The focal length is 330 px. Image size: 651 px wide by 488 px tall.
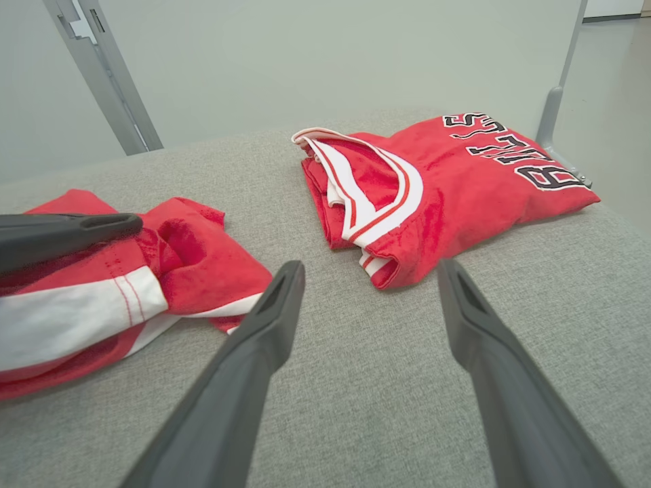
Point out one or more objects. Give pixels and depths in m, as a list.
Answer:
- folded-over hem (60, 318): 0.169 m
- shorts (370, 268): 0.212 m
- red jersey (467, 184): 0.232 m

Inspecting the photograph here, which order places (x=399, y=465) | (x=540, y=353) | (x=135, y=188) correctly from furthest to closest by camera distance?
(x=135, y=188), (x=540, y=353), (x=399, y=465)

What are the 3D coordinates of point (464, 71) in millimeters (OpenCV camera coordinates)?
(310, -386, 716)

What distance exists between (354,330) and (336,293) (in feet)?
0.094

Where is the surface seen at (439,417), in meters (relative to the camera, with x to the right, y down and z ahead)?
(0.054, 0.082, 0.153)

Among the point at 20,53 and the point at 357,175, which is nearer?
the point at 357,175

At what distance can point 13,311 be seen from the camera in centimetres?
16.0

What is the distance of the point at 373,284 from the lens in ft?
0.674

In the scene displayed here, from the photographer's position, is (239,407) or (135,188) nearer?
(239,407)

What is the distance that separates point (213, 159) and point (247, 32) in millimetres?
387

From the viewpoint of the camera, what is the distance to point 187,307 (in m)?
0.187

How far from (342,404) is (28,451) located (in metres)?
0.153

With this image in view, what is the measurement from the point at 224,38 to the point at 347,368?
652mm

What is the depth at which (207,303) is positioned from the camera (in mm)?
187

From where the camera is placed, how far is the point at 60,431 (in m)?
0.171

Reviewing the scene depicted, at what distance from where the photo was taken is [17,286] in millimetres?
167

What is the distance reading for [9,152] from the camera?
26.08 inches

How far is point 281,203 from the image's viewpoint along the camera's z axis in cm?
28.5
